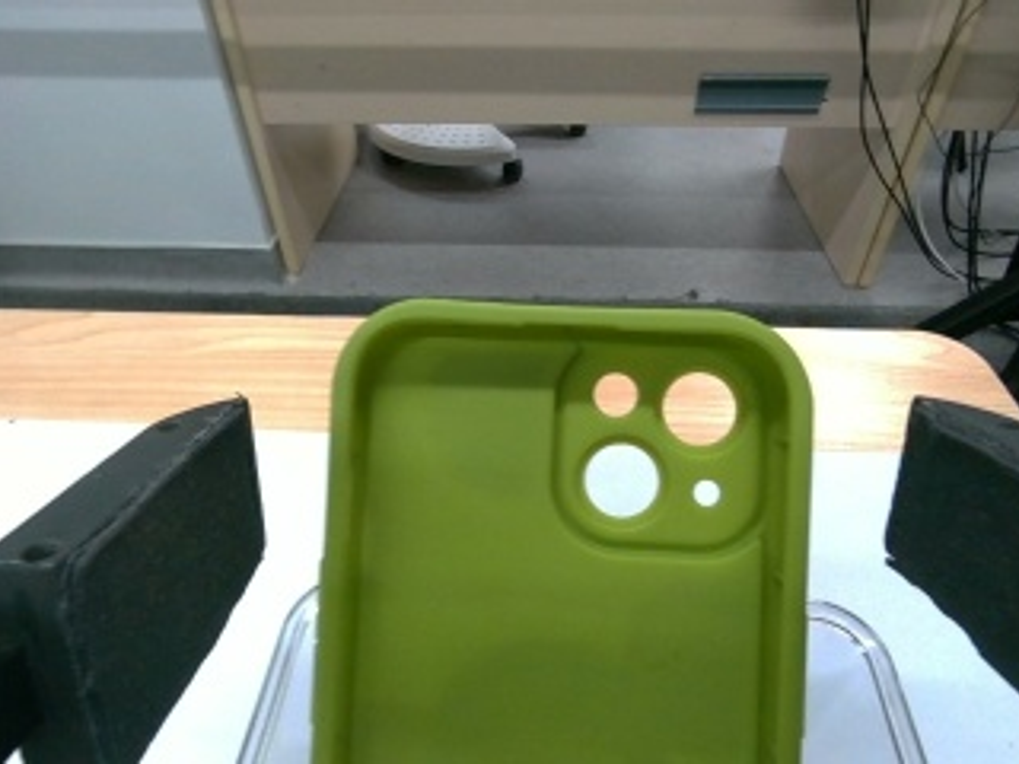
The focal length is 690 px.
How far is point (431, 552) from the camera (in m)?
0.121
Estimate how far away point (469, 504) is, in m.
0.121
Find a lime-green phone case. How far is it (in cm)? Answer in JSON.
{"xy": [479, 622], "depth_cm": 11.9}
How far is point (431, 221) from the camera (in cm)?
162.9
